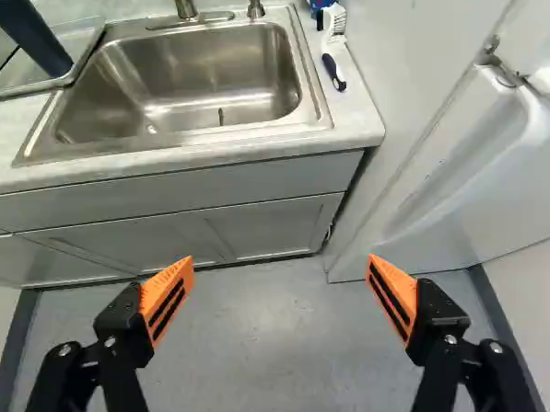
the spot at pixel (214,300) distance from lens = 42.7 inches
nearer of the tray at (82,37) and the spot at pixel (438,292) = The spot at pixel (438,292)
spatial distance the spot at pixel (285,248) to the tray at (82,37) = 39.0 inches
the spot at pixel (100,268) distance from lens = 37.7 inches
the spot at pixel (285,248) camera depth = 39.5 inches
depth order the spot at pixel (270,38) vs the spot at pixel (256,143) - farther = The spot at pixel (270,38)
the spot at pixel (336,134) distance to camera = 16.2 inches
